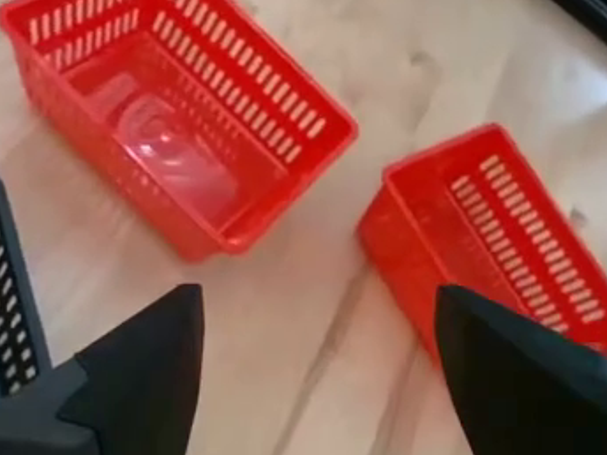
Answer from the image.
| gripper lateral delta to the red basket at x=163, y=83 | left 7.2 centimetres |
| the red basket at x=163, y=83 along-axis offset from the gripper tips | 24.2 centimetres |
